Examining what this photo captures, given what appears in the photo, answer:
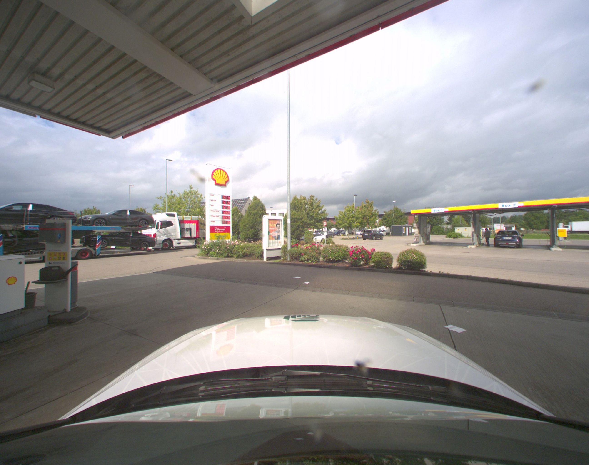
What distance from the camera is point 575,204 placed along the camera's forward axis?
58.2ft

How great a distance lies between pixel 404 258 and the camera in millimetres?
8319

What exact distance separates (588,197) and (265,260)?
2183 cm

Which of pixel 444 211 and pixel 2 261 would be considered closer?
pixel 2 261

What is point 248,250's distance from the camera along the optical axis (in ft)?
45.6

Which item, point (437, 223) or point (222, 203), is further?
point (437, 223)

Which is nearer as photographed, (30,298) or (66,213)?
(30,298)

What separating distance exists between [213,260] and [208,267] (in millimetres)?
3279

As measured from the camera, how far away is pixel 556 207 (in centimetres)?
1724

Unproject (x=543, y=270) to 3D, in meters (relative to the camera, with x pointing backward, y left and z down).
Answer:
(-9.16, -10.17, 1.63)

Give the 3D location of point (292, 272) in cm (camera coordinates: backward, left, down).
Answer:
(-882, 24, 163)

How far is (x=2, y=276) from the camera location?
127 inches

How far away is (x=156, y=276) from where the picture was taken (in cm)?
888

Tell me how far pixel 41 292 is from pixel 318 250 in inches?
353

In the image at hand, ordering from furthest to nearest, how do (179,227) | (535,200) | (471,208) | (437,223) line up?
(437,223)
(179,227)
(471,208)
(535,200)

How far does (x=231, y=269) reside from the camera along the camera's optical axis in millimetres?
9906

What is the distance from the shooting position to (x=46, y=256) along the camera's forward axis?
162 inches

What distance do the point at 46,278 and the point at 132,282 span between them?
3.84m

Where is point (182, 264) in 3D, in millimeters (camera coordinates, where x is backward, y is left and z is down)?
(-12362, 6496, 1829)

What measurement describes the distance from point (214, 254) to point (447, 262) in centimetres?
1403

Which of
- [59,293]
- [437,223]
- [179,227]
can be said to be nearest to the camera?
[59,293]

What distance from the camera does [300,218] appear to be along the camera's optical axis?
2655 cm

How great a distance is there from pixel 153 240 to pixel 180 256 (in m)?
3.59
